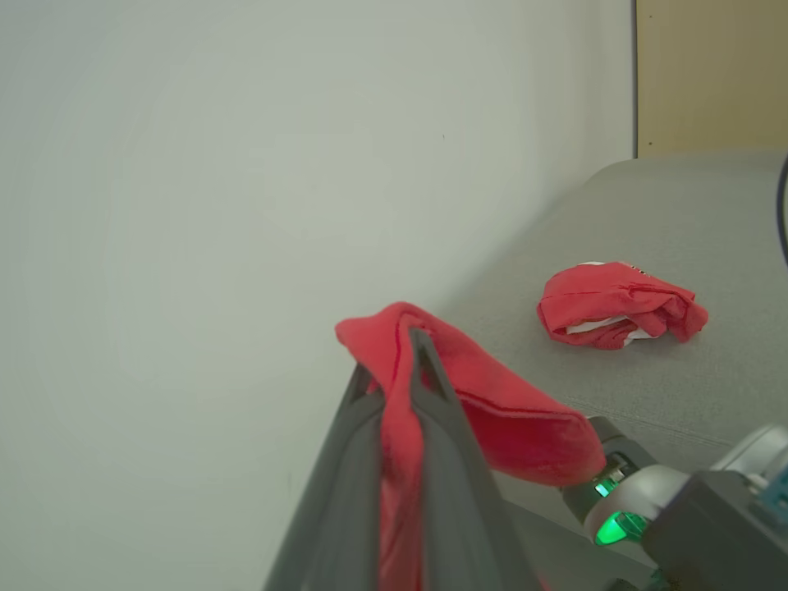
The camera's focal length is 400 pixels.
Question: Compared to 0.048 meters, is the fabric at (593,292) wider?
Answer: Yep.

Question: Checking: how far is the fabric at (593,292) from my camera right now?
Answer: 17.9 inches.

